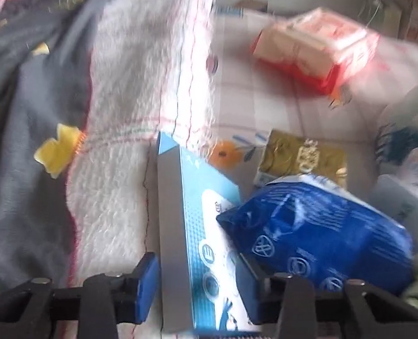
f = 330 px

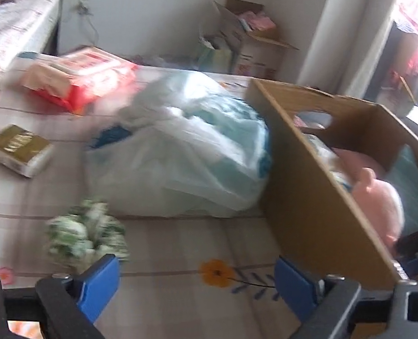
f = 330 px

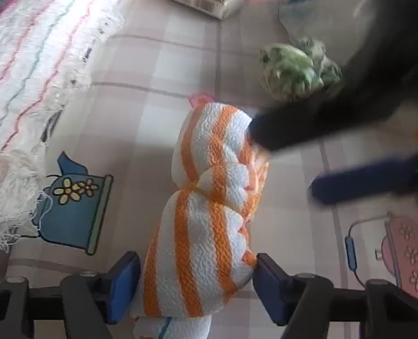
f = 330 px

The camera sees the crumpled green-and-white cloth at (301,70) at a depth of 0.231m.
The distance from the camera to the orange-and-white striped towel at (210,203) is 0.140m.
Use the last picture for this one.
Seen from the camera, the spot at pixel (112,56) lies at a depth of 0.261m.
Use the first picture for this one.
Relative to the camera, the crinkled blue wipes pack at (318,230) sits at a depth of 0.187m.
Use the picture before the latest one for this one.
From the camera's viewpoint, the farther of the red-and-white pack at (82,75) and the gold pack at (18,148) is the red-and-white pack.
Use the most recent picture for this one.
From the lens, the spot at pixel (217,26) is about 0.322m away.
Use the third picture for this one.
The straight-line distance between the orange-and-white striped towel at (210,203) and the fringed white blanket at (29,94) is 0.103m.
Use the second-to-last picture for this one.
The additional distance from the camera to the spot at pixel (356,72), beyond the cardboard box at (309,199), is 1.352m.
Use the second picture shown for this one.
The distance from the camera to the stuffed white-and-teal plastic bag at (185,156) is 0.336m.
